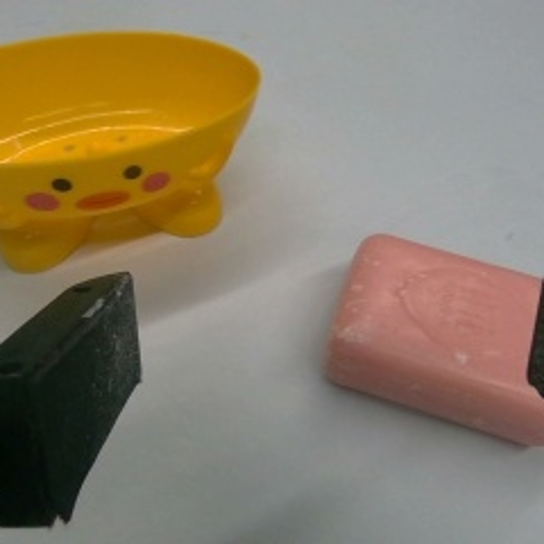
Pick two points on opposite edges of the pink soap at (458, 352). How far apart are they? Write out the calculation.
Real span ≈ 5.2 cm
Opposite edges: (439, 414), (487, 263)
Span in pixels = √((487 − 439)² + (414 − 263)²) = 158 px
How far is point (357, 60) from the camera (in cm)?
29.7
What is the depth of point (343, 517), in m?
0.139
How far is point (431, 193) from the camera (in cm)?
22.6
